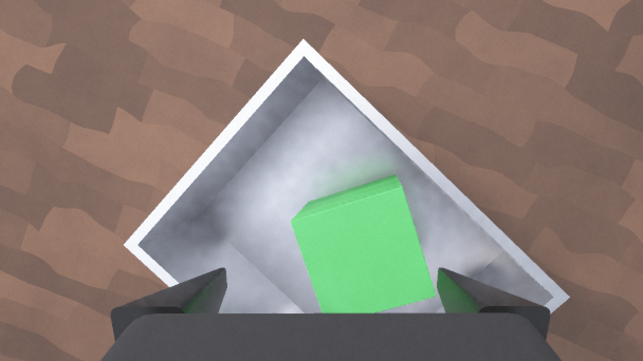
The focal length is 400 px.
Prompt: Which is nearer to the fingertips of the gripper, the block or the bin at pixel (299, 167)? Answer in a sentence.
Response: My pick is the block.

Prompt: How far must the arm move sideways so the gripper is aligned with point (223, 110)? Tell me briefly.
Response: Just about 7.0 centimetres left.

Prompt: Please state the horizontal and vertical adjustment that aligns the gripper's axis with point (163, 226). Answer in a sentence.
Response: Adjust 8.8 centimetres left and 0.7 centimetres up.

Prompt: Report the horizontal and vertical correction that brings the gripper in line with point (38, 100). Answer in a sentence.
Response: 19.5 centimetres left and 6.6 centimetres up should do it.

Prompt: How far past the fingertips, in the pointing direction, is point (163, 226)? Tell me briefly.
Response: Something like 4.3 centimetres.

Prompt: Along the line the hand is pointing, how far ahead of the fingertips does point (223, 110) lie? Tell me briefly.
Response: 10.9 centimetres.

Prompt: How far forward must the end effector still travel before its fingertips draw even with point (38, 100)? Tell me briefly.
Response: Something like 12.2 centimetres.

